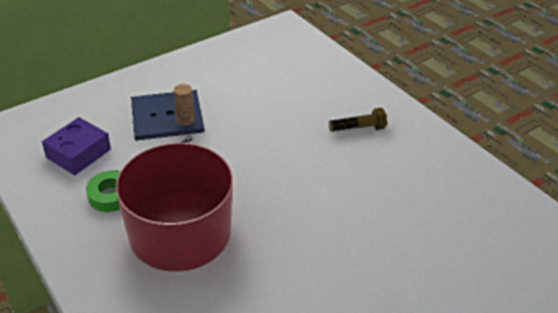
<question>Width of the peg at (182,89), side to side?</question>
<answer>29 mm</answer>
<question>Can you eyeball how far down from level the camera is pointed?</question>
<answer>42°</answer>
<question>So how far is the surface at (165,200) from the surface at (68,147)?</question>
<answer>176 mm</answer>
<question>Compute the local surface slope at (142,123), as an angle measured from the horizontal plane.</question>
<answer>0°</answer>
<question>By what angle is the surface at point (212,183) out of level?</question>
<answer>87°</answer>
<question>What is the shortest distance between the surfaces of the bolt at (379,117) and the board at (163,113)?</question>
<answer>196 mm</answer>
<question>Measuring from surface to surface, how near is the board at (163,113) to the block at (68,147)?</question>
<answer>39 mm</answer>
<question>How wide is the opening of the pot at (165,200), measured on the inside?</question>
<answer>145 mm</answer>
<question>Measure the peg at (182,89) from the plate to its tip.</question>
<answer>61 mm</answer>
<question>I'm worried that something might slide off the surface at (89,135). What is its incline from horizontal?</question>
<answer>0°</answer>
